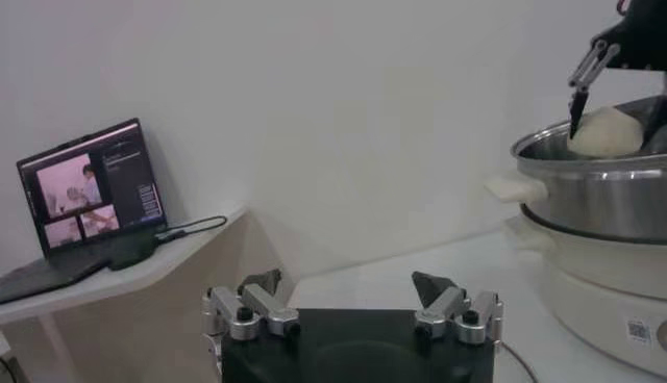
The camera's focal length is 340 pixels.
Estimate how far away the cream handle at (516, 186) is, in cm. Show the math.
Actual span ≈ 6.5 cm
Endpoints: (486, 186), (545, 186)
Span in the image = 545 - 486 = 59 px
Depth = focal length × actual span / span in the image = 340 × 6.5 / 59 = 37.5 cm
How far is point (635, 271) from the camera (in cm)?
30.1
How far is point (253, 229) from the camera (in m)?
0.804
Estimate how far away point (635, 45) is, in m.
0.351
